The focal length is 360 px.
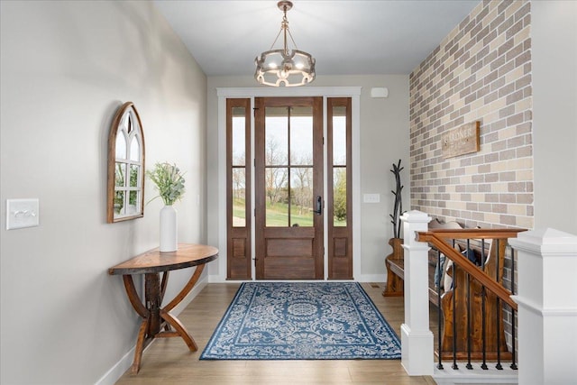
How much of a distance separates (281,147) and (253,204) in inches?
31.7

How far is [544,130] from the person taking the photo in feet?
7.25

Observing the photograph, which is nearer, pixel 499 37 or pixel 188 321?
pixel 499 37

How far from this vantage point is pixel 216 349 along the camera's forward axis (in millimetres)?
2570

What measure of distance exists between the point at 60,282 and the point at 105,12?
5.08ft

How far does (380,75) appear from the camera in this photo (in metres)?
4.57

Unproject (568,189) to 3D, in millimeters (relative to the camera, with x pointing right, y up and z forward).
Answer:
(1686, 16, 2150)

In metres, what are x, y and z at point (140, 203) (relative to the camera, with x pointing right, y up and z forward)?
(-1.04, -0.08, 2.51)

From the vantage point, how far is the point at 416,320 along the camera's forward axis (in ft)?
7.32

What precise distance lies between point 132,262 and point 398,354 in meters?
1.88

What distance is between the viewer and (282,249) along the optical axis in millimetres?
4555

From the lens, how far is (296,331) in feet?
9.48

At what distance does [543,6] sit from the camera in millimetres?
2174

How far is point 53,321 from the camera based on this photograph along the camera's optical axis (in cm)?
162

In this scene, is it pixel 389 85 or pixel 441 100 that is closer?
pixel 441 100

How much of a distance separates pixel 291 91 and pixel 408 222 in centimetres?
279

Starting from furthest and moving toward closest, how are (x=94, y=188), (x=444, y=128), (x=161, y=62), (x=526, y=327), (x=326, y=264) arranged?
(x=326, y=264) > (x=444, y=128) > (x=161, y=62) > (x=94, y=188) > (x=526, y=327)

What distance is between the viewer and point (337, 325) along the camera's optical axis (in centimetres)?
302

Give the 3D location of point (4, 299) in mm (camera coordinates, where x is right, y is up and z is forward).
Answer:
(-1064, -403, 1340)

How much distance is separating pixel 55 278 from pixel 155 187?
1.16 meters

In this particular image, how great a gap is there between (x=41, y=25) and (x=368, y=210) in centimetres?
379

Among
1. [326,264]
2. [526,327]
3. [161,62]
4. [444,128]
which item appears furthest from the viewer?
[326,264]

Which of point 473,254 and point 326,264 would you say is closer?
point 473,254
